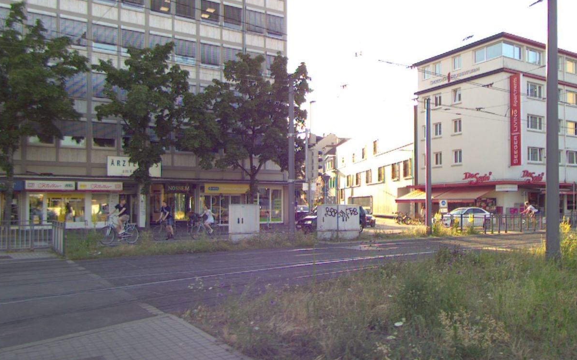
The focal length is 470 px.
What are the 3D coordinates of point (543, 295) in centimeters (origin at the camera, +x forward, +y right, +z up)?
(624, 344, -151)

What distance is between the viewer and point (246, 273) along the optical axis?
33.7ft

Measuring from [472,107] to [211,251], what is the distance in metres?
35.1

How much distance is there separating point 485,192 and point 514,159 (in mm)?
3782

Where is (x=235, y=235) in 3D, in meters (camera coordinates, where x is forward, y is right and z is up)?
(18.06, -2.00, -2.03)

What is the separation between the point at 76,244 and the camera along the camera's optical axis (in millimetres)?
14107

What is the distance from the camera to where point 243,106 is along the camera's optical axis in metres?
29.3

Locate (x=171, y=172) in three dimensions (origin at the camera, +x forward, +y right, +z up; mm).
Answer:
(33683, -8209, 501)

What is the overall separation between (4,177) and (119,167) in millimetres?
6151

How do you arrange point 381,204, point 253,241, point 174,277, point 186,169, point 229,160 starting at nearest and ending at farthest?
point 174,277, point 253,241, point 229,160, point 186,169, point 381,204

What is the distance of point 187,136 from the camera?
27.2m

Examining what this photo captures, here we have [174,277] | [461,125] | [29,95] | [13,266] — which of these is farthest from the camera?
[461,125]

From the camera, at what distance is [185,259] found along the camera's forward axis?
505 inches

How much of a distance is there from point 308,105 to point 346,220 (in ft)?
47.3

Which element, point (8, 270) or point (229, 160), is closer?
point (8, 270)

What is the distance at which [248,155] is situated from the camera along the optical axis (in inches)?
1246

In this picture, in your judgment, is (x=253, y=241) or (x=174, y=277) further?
(x=253, y=241)

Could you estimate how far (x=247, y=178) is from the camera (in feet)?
113

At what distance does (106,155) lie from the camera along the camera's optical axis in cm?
2988

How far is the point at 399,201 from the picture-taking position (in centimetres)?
5497

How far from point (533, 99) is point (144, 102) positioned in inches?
1364

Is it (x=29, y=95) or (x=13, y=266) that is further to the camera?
(x=29, y=95)

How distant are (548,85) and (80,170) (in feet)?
92.2
